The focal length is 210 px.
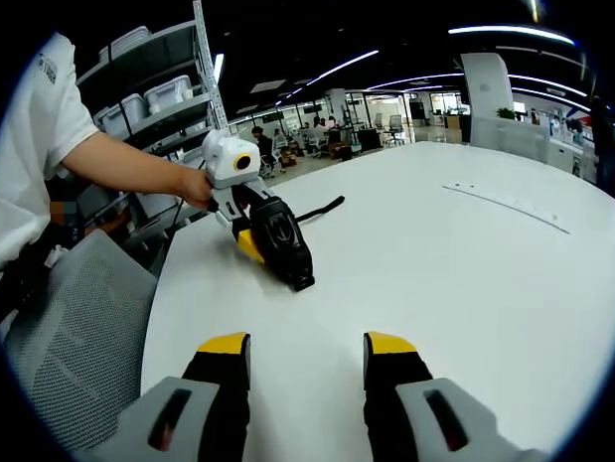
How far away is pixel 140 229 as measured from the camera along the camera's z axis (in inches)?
37.05

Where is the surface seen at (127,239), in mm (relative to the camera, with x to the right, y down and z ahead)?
(-994, 43, 846)

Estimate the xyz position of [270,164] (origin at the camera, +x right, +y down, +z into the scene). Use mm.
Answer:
(-802, -1455, 4390)

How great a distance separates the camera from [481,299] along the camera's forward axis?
0.443 ft

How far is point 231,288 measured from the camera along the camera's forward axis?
9.81 inches

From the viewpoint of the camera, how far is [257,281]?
250mm

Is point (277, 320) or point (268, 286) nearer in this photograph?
point (277, 320)

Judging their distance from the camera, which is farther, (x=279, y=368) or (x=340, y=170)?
(x=340, y=170)

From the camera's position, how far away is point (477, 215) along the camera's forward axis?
24.6 centimetres

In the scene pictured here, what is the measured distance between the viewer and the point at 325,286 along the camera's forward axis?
0.705 ft

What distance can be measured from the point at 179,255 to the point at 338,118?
588.1 cm

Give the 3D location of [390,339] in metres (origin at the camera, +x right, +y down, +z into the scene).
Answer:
(0.042, 0.054, 0.090)

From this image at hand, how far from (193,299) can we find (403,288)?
10.15 inches

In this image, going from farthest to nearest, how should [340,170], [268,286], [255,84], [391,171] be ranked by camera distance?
1. [255,84]
2. [340,170]
3. [391,171]
4. [268,286]

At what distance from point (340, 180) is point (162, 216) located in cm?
105.6

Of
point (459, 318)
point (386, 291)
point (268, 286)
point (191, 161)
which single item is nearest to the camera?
point (459, 318)

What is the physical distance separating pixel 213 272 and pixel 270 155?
440.7 centimetres

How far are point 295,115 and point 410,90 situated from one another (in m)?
3.702

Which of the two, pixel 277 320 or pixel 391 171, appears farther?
pixel 391 171

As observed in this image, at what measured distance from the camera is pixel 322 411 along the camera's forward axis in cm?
10.2

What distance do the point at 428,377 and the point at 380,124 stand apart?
19.632 feet

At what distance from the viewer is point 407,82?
15.005 ft

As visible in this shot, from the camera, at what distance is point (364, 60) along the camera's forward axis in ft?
11.918
